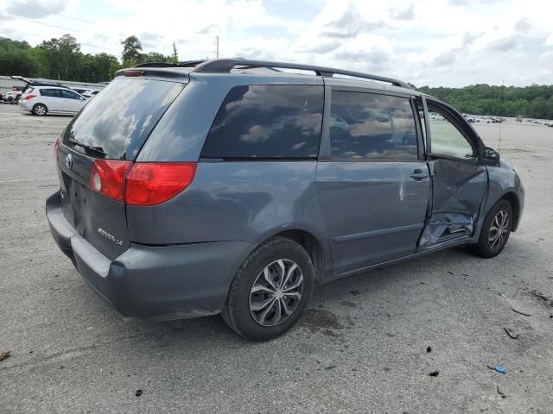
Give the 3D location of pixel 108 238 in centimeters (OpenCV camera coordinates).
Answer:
(-100, 19, 277)

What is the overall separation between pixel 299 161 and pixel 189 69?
914 millimetres

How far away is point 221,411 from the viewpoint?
95.8 inches

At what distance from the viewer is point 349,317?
11.6 ft

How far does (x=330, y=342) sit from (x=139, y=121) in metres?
1.91

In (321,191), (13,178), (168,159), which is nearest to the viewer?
(168,159)

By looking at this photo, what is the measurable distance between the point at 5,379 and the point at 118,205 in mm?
1150

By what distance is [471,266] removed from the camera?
485 cm

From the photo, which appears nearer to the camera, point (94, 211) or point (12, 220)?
point (94, 211)

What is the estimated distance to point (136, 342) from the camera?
3033 millimetres

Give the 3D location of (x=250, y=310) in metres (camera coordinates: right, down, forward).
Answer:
(-0.17, 0.66, 2.99)

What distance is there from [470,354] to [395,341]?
493mm

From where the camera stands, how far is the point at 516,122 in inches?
3105

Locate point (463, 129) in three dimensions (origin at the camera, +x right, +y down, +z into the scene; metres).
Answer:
(1.89, -0.78, 4.69)

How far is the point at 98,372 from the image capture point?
2.70 meters

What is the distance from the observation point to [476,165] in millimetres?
4703

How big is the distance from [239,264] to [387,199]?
56.6 inches

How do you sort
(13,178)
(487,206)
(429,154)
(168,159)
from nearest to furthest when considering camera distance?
(168,159) → (429,154) → (487,206) → (13,178)

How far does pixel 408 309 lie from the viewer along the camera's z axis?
3.75m

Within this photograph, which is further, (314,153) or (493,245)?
(493,245)

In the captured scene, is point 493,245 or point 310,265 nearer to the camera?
point 310,265

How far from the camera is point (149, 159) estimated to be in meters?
2.55

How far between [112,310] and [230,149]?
5.19 feet
